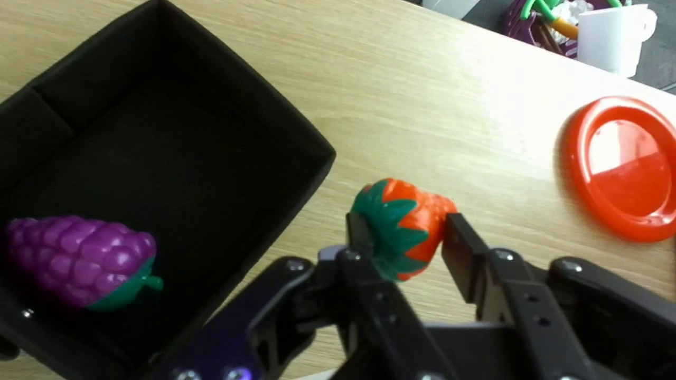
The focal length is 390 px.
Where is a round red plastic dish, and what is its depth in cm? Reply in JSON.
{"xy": [630, 179], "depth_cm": 35.2}
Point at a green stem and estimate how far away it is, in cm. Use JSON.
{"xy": [153, 283], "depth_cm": 21.1}
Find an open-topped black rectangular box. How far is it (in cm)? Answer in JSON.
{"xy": [249, 115], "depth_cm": 25.8}
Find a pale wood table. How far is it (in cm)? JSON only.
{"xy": [433, 115], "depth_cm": 31.3}
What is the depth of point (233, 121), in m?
0.266
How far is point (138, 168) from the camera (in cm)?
24.4
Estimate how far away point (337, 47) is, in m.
0.301
